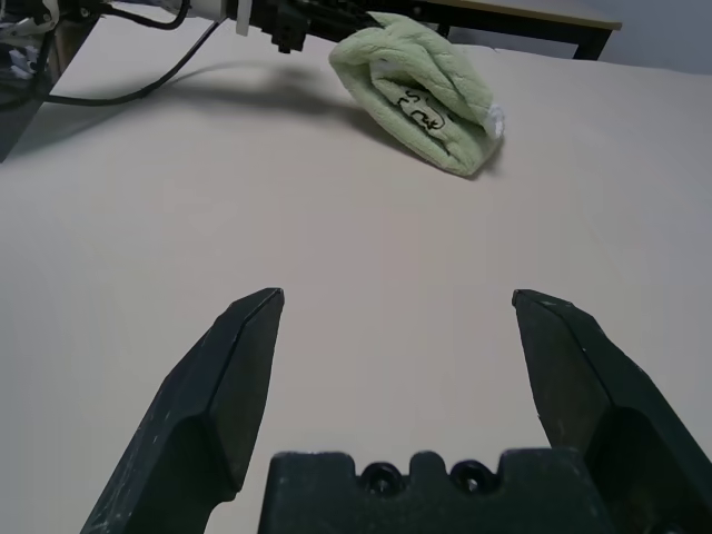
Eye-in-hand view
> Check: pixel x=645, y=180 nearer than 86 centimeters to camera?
yes
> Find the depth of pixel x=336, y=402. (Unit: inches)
7.8 inches
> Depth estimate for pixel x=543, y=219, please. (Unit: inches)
13.5 inches
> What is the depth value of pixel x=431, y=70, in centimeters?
35.6 centimeters
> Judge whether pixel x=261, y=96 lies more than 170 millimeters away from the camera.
yes
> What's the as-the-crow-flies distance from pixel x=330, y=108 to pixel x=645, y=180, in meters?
0.324 meters
